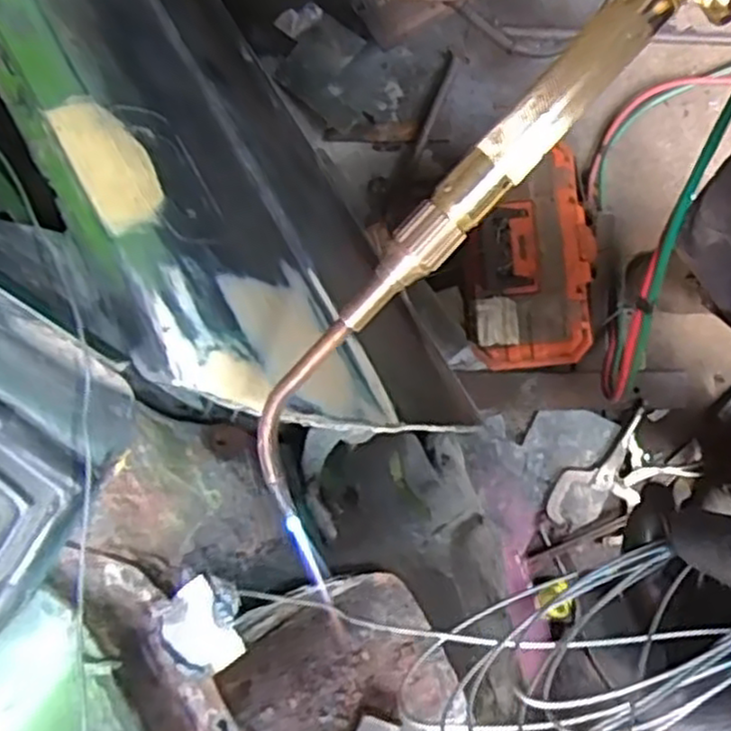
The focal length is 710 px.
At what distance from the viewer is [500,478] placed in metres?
1.39

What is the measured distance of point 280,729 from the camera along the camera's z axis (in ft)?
1.63

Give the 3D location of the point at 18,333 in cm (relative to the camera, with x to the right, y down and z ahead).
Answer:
(-13.6, -2.0, 34.3)

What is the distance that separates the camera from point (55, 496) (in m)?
0.35

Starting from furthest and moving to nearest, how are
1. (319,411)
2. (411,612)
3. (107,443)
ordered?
(411,612)
(319,411)
(107,443)

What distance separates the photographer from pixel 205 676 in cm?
38.4

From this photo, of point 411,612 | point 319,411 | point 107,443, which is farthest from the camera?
point 411,612

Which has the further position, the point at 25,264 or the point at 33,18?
the point at 33,18

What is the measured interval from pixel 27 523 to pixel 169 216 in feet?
0.51

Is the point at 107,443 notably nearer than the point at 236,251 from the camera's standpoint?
Yes

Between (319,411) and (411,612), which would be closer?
(319,411)

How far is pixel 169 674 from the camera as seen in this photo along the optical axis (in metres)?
0.39

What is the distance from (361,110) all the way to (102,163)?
112.7 centimetres

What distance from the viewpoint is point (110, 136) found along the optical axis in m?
0.42

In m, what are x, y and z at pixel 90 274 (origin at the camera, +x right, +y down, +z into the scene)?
(-0.127, -0.050, 0.388)

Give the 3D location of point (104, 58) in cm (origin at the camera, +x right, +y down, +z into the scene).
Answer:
(-15.0, -18.5, 44.0)

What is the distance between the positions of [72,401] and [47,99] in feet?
0.57

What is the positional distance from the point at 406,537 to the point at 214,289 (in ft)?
0.87

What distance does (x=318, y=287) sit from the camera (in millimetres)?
485

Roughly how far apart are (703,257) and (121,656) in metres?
0.73

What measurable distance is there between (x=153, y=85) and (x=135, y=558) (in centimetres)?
28.2

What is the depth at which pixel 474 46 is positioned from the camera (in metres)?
1.41

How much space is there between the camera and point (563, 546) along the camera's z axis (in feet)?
4.44
